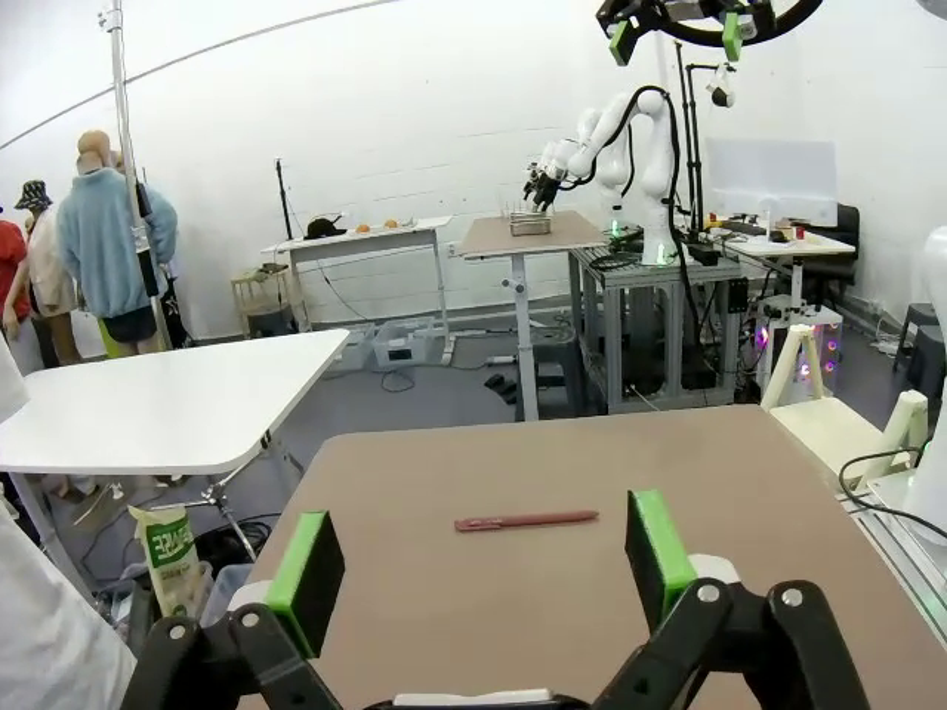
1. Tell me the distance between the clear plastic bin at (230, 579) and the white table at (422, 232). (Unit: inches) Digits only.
95.7
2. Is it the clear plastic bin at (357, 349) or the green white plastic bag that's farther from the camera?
clear plastic bin
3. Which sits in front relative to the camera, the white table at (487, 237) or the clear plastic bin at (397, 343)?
white table
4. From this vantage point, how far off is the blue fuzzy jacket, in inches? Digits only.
77.9
